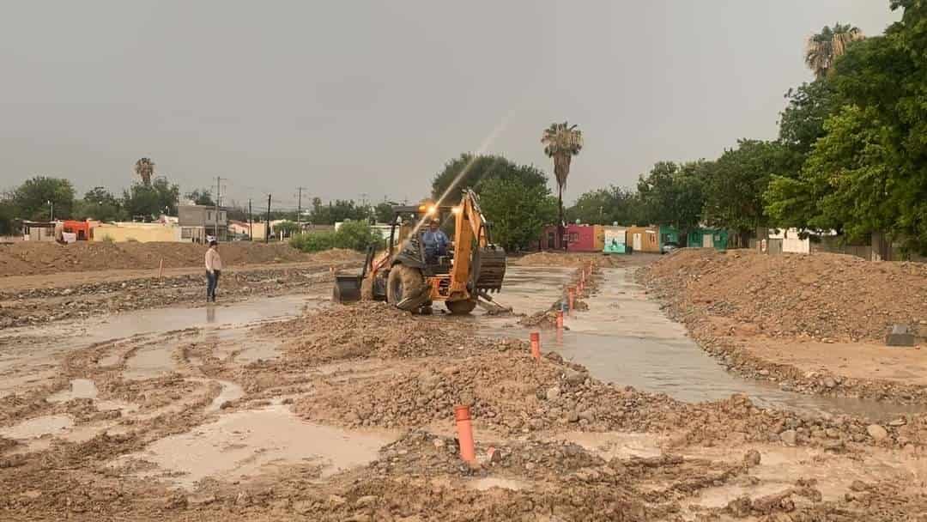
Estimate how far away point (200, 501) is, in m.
5.633
